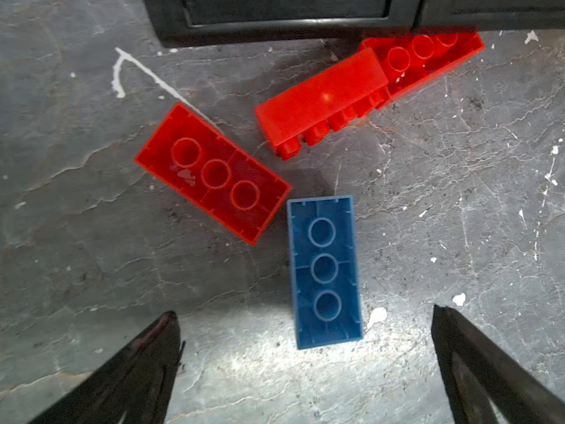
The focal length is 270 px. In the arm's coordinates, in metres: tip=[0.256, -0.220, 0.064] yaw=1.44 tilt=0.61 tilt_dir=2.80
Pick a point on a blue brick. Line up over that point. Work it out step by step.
Blue brick: at (324, 272)
Where the gripper would land: (298, 304)
Offset right in the picture ≈ 0.014 m
Offset up in the picture ≈ 0.012 m
Picture right, in the arm's axes = (cos(yaw), sin(yaw)) = (cos(1.44), sin(1.44)) = (0.130, 0.991)
Picture up, in the arm's axes = (-sin(yaw), cos(yaw)) = (-0.991, 0.130)
Move = offset right × picture right + offset up × picture up = 0.014 × (0.130, 0.991) + 0.012 × (-0.991, 0.130) = (-0.010, 0.015) m
Target = tip + move = (0.256, -0.220) + (-0.010, 0.015) = (0.246, -0.205) m
Length of the move = √((-0.010)² + 0.015²) = 0.018 m
Lined up before moving (within 0.02 m)? 0.018 < 0.02, so yes
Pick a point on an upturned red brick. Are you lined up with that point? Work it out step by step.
Upturned red brick: at (213, 174)
Where the gripper would land: (298, 304)
Offset right in the picture ≈ -0.041 m
Offset up in the picture ≈ 0.055 m
Picture right, in the arm's axes = (cos(yaw), sin(yaw)) = (cos(1.44), sin(1.44)) = (0.130, 0.991)
Picture up, in the arm's axes = (-sin(yaw), cos(yaw)) = (-0.991, 0.130)
Move = offset right × picture right + offset up × picture up = -0.041 × (0.130, 0.991) + 0.055 × (-0.991, 0.130) = (-0.060, -0.033) m
Target = tip + move = (0.256, -0.220) + (-0.060, -0.033) = (0.196, -0.253) m
Length of the move = √((-0.060)² + (-0.033)²) = 0.068 m
Lined up (within 0.02 m)? 0.068 ≥ 0.02, so no
